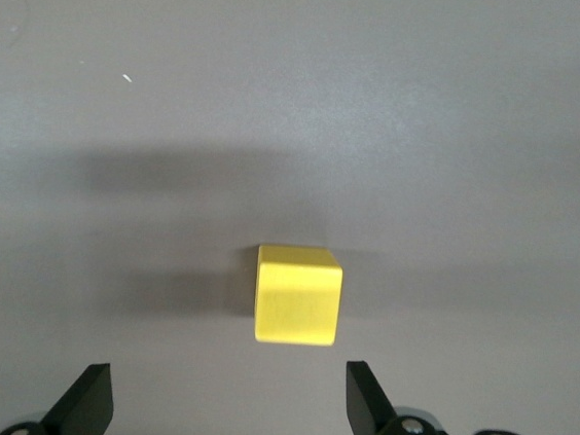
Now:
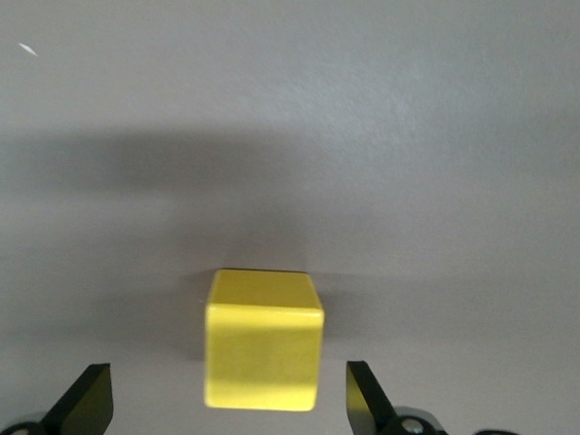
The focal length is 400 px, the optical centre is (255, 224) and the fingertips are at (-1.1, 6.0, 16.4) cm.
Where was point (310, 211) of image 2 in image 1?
[330, 201]
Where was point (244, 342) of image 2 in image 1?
[285, 291]
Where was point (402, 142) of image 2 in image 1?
[401, 151]
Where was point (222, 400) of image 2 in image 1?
[268, 334]
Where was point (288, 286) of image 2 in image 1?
[315, 255]
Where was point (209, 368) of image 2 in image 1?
[258, 311]
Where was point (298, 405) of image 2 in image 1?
[323, 340]
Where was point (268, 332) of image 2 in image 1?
[303, 284]
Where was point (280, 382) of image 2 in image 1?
[310, 321]
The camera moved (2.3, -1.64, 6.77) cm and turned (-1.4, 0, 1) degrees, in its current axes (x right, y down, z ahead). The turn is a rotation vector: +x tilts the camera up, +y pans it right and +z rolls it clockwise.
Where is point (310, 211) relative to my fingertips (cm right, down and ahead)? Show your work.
Same point in image 1: (330, 201)
Lens distortion: small
Corrected for the turn = (330, 201) rotated by (1.4, 0, -1) degrees = (330, 190)
Parallax in y = 190 − 211 = -21 px
Pixels from centre = 190 − 224 = -34 px
Depth = (focal length × move down − pixels from centre × move ahead) / parallax = (400 × (-1.64) − (-34) × 6.77) / (-21) = (-656 − (-230.18)) / (-21) = -425.82 / (-21) = 20.3 cm
Right of the camera = (x − centre x) × depth / focal length = (310 − 255) × 20.3 / 400 = 2.8 cm
Down from the camera = (y − centre y) × depth / focal length = (211 − 224) × 20.3 / 400 = -0.7 cm
Offset = (right, down, depth) − fingertips = (2.8, -0.7, 20.3) − (-1.1, 6.0, 16.4) = (3.9, -6.7, 3.9) cm
Between the fingers? no
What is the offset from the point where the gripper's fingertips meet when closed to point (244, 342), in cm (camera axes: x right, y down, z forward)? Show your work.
Same point in image 1: (285, 291)
Lens distortion: small
Corrected for the turn = (285, 291) rotated by (1.4, 0, -1) degrees = (286, 280)
Parallax in y = 280 − 342 = -62 px
Pixels from centre = 280 − 224 = 56 px
Depth = (focal length × move down − pixels from centre × move ahead) / parallax = (400 × (-1.64) − 56 × 6.77) / (-62) = (-656 − 379.12) / (-62) = -1035.12 / (-62) = 16.7 cm
Right of the camera = (x − centre x) × depth / focal length = (244 − 255) × 16.7 / 400 = -0.5 cm
Down from the camera = (y − centre y) × depth / focal length = (342 − 224) × 16.7 / 400 = 4.9 cm
Offset = (right, down, depth) − fingertips = (-0.5, 4.9, 16.7) − (-1.1, 6.0, 16.4) = (0.6, -1.1, 0.3) cm
Between the fingers? maybe
